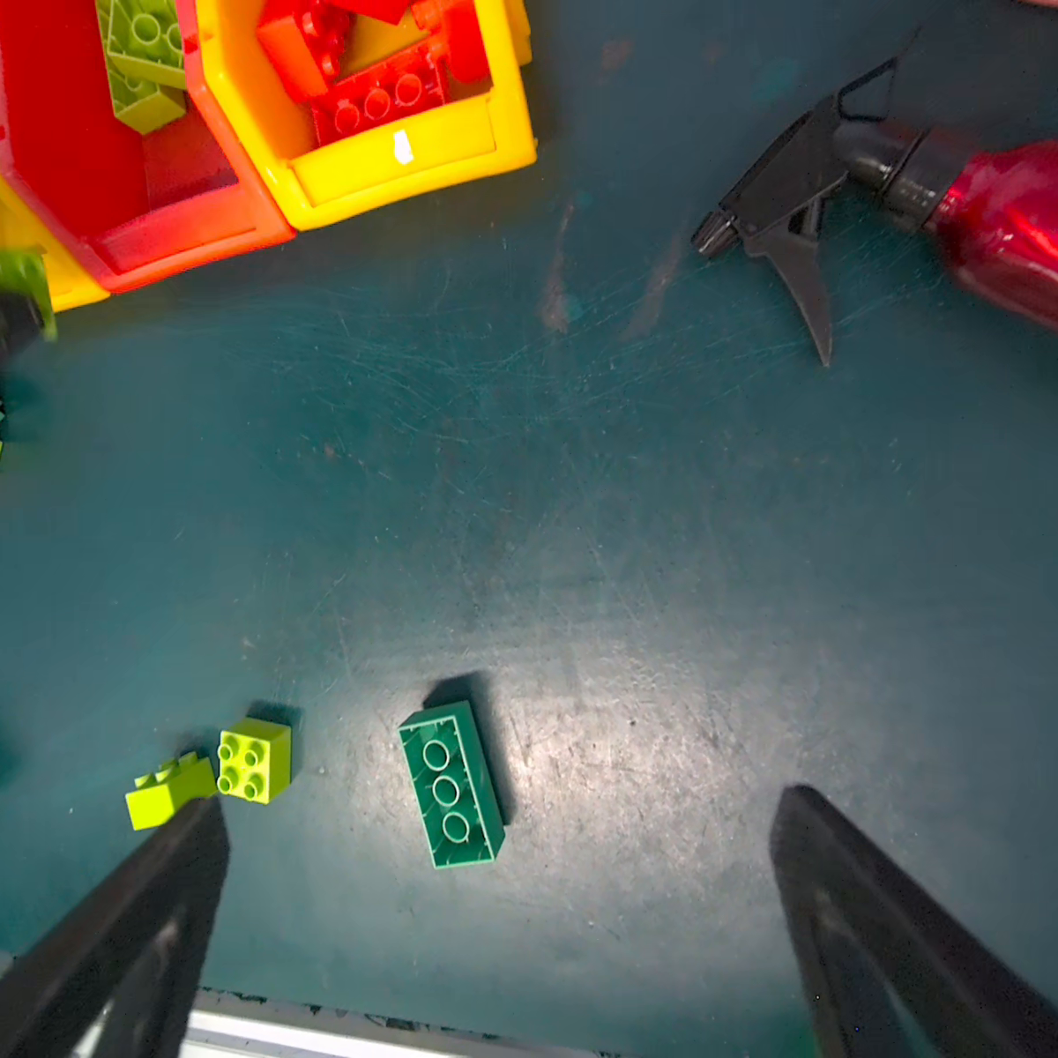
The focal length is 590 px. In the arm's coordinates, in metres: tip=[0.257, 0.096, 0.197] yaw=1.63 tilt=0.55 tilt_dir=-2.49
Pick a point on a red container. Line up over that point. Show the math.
Red container: pixel (166, 229)
Where the gripper would land: (604, 600)
Error right in the image ≈ -0.207 m
Error up in the image ≈ 0.168 m
Image right, in the arm's axes = (cos(yaw), sin(yaw)) = (cos(1.63), sin(1.63)) = (-0.059, 0.998)
Image up, in the arm's axes = (-sin(yaw), cos(yaw)) = (-0.998, -0.059)
Move = error right × image right + error up × image up = -0.207 × (-0.059, 0.998) + 0.168 × (-0.998, -0.059) = (-0.155, -0.216) m
New position = tip + move = (0.257, 0.096) + (-0.155, -0.216) = (0.102, -0.120) m
Length of the move = √((-0.155)² + (-0.216)²) = 0.266 m
Lined up to begin with (within 0.02 m)? 0.266 ≥ 0.02, so no
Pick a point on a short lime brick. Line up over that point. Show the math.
Short lime brick: pixel (254, 751)
Where the gripper would land: (604, 600)
Error right in the image ≈ -0.177 m
Error up in the image ≈ -0.080 m
Image right, in the arm's axes = (cos(yaw), sin(yaw)) = (cos(1.63), sin(1.63)) = (-0.059, 0.998)
Image up, in the arm's axes = (-sin(yaw), cos(yaw)) = (-0.998, -0.059)
Move = error right × image right + error up × image up = -0.177 × (-0.059, 0.998) + (-0.080) × (-0.998, -0.059) = (0.090, -0.172) m
New position = tip + move = (0.257, 0.096) + (0.090, -0.172) = (0.347, -0.076) m
Length of the move = √(0.090² + (-0.172)²) = 0.194 m
Lined up to begin with (within 0.02 m)? 0.194 ≥ 0.02, so no
